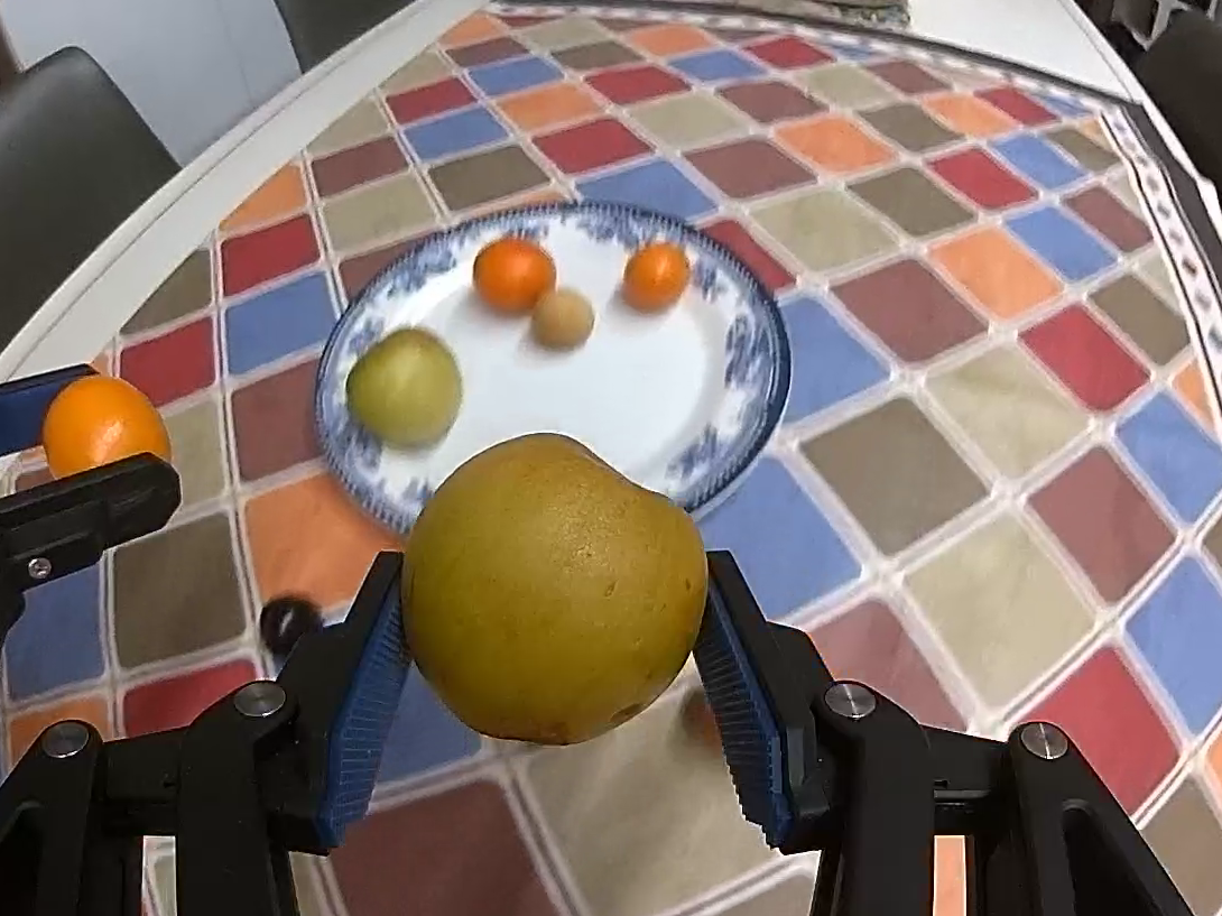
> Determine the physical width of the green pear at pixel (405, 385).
1.9 inches
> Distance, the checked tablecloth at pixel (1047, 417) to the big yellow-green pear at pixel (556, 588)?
11.5 inches
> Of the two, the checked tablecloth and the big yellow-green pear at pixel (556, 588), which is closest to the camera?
The big yellow-green pear
